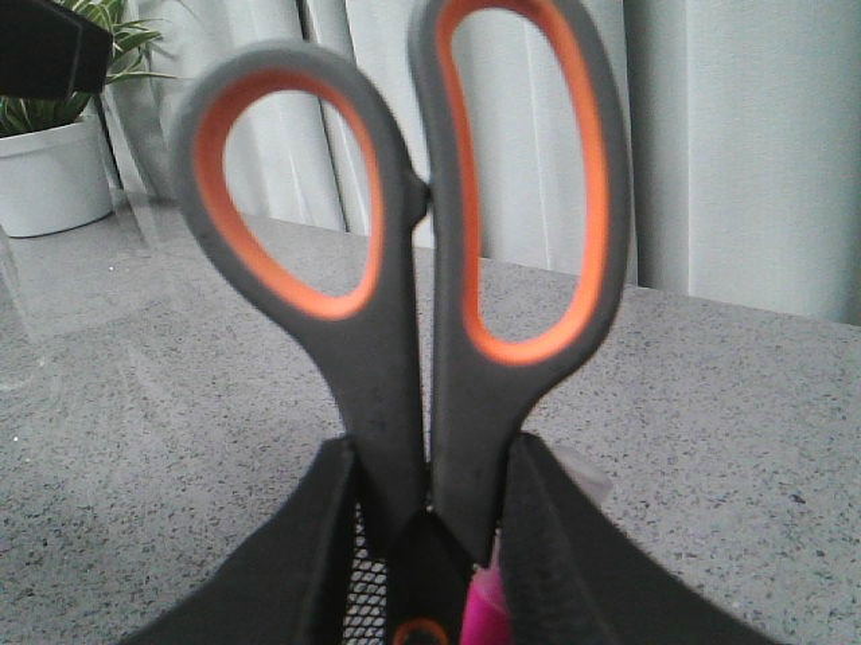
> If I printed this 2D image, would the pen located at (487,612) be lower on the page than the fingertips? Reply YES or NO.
YES
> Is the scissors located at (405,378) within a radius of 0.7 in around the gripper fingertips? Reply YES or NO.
NO
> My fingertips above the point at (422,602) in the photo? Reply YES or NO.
YES
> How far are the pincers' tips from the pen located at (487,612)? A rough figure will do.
roughly 3 cm
